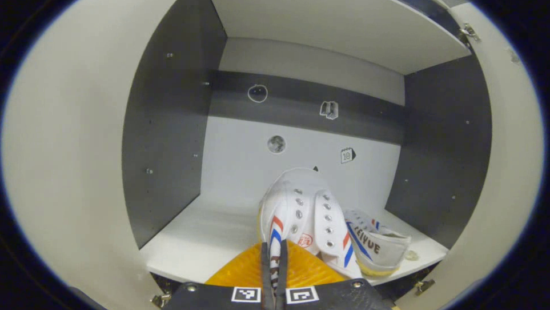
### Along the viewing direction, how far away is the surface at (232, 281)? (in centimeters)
7.1cm

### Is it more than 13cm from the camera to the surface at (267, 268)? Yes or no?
no

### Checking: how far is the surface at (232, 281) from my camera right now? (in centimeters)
7.1cm

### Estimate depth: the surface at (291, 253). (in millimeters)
101mm

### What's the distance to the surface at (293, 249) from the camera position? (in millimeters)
105mm

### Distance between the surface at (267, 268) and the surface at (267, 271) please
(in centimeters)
0.4cm

